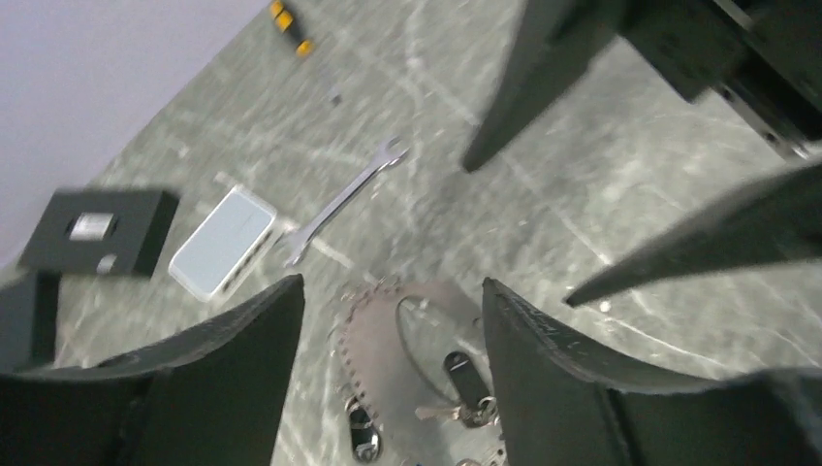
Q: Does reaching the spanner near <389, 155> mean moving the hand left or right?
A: Left
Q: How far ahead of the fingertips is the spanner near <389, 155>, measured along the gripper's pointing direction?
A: 250 mm
